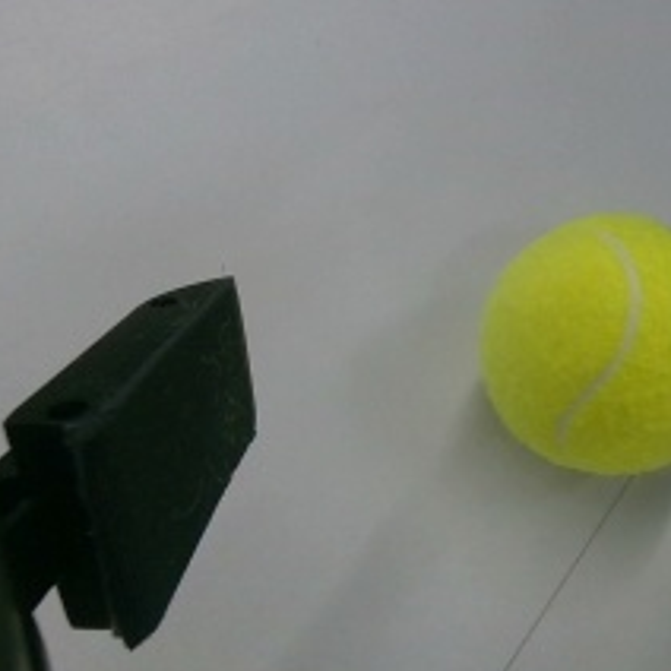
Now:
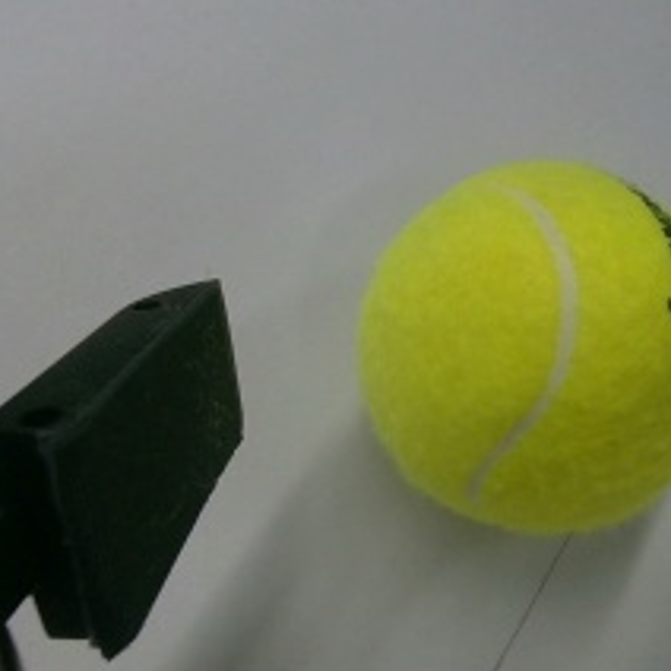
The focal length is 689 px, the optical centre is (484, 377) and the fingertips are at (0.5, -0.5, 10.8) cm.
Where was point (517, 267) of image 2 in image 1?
[601, 277]
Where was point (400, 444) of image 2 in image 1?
[512, 397]
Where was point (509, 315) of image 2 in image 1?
[595, 306]
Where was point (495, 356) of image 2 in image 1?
[585, 332]
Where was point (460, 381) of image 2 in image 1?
[560, 348]
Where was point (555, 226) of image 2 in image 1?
[627, 253]
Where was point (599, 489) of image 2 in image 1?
[649, 428]
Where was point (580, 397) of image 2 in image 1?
[639, 361]
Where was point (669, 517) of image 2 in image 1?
out of view
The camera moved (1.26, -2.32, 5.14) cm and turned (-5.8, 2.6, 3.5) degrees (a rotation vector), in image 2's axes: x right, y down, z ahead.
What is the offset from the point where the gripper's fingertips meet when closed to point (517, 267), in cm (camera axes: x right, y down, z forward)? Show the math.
Same point in image 1: (601, 277)
Lens distortion: small
Corrected for the turn = (601, 277) rotated by (5.8, -2.6, -3.5) degrees = (563, 199)
Parallax in y = 199 - 267 = -68 px
Pixels from centre = 199 - 377 = -178 px
Depth = (focal length * move down - pixels from centre * move ahead) / parallax = (689 * (-2.32) - (-178) * 5.14) / (-68) = (-1598.48 - (-914.92)) / (-68) = -683.56 / (-68) = 10.1 cm
Right of the camera = (x - centre x) * depth / focal length = (517 - 484) * 10.1 / 689 = 0.5 cm
Down from the camera = (y - centre y) * depth / focal length = (267 - 377) * 10.1 / 689 = -1.6 cm
Offset = (right, down, depth) - fingertips = (0.5, -1.6, 10.1) - (0.5, -0.5, 10.8) = (0.0, -1.1, -0.7) cm
Between the fingers? maybe
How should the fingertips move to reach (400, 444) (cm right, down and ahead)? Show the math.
Same point in image 1: (512, 397)
Lens distortion: small
Corrected for the turn = (512, 397) rotated by (5.8, -2.6, -3.5) degrees = (480, 326)
Parallax in y = 326 - 444 = -118 px
Pixels from centre = 326 - 377 = -51 px
Depth = (focal length * move down - pixels from centre * move ahead) / parallax = (689 * (-2.32) - (-51) * 5.14) / (-118) = (-1598.48 - (-262.14)) / (-118) = -1336.34 / (-118) = 11.3 cm
Right of the camera = (x - centre x) * depth / focal length = (400 - 484) * 11.3 / 689 = -1.4 cm
Down from the camera = (y - centre y) * depth / focal length = (444 - 377) * 11.3 / 689 = 1.1 cm
Offset = (right, down, depth) - fingertips = (-1.4, 1.1, 11.3) - (0.5, -0.5, 10.8) = (-1.9, 1.6, 0.5) cm
Between the fingers? maybe
